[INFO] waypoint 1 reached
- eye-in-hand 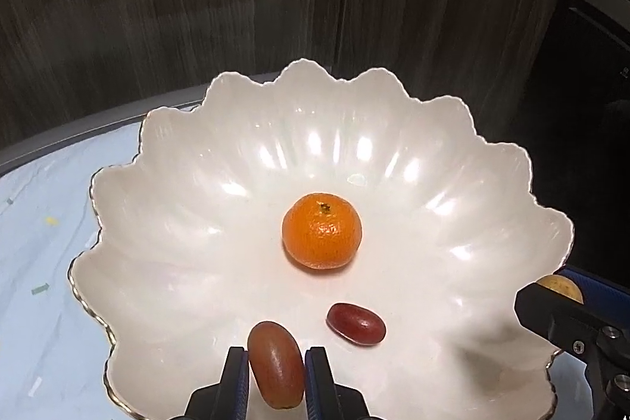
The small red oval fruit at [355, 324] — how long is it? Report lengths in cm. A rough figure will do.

3

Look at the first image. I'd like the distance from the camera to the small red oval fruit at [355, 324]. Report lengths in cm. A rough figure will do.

19

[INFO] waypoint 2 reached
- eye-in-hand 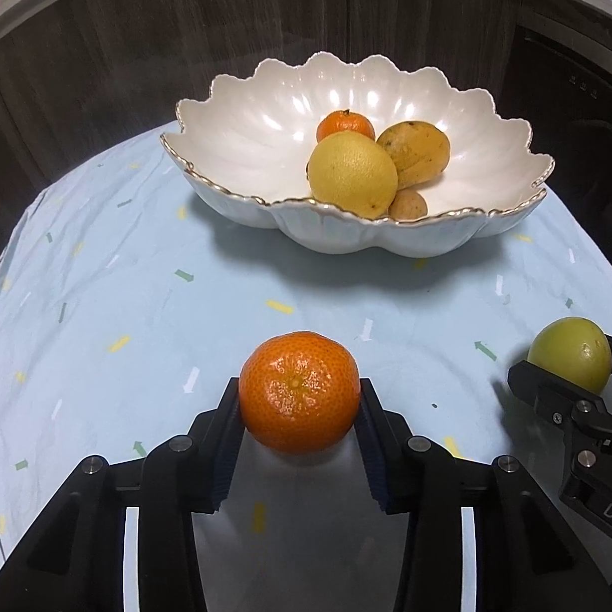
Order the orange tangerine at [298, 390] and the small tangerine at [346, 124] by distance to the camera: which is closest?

orange tangerine

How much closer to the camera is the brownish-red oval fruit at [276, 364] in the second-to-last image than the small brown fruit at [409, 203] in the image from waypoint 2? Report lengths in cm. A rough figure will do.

6

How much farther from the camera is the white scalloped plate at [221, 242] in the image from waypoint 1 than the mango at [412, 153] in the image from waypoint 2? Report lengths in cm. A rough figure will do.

5

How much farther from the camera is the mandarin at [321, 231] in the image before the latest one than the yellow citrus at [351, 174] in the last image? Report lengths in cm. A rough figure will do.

5

